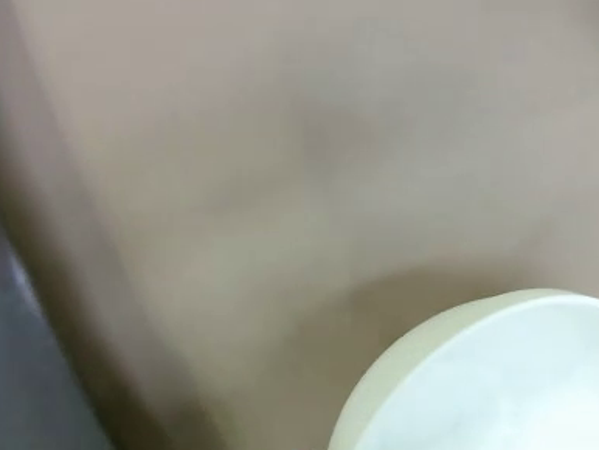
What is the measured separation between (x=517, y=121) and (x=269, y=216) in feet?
0.299

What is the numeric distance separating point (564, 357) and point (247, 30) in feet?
0.448

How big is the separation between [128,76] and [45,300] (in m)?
0.076

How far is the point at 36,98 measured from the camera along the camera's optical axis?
16.4 centimetres

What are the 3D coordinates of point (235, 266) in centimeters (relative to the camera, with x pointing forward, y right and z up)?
(17.8, -2.0, -1.3)

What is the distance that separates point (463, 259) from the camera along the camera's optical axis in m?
0.186

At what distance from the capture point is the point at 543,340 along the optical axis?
145mm

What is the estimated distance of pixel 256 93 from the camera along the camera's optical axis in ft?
0.565

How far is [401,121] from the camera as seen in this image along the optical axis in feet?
0.586

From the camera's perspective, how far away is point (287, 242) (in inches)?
7.02

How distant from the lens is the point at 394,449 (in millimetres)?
151

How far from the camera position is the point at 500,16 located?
178mm

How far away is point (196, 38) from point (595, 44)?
0.142 meters

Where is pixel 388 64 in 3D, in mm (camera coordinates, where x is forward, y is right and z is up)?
(176, 29, 52)

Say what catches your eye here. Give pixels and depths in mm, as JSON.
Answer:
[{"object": "bowl", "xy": [514, 424], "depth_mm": 153}]
